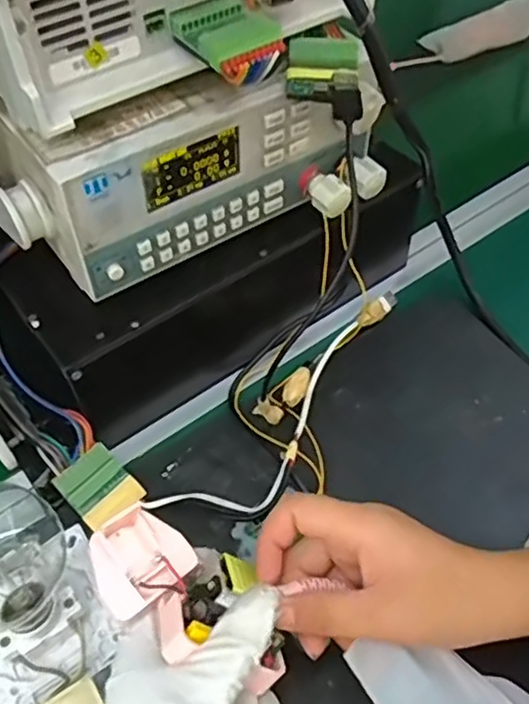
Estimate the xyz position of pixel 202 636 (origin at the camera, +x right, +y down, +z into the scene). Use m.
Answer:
(-0.027, 0.124, 0.281)

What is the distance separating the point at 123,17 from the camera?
32.7cm

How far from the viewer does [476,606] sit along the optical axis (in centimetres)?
30.3

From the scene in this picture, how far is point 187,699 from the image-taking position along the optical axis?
0.858 feet

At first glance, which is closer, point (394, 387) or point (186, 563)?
point (186, 563)

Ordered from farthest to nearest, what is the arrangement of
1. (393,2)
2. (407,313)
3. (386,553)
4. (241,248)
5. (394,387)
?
(393,2)
(407,313)
(394,387)
(241,248)
(386,553)

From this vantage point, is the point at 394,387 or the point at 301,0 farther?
the point at 394,387

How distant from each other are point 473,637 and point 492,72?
0.808 m

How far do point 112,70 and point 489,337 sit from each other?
0.332 meters

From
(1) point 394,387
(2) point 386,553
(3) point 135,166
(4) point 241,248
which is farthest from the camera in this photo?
(1) point 394,387

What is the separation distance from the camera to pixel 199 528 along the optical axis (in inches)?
16.50

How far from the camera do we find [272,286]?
0.524 metres

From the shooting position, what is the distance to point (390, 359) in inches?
19.62

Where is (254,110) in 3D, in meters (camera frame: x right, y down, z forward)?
(-0.006, -0.136, 0.368)

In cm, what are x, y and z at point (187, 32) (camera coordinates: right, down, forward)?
(-4.0, -16.6, 34.1)

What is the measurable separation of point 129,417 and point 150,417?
0.016 metres

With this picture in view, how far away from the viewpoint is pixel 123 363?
480 mm

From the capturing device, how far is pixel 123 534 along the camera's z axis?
12.63 inches

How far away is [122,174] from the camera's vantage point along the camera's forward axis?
34.2 cm

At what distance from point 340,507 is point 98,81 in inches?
9.77

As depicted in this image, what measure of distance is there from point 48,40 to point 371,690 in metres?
0.344

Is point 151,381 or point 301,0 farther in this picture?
point 151,381

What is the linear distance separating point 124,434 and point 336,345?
0.170 metres
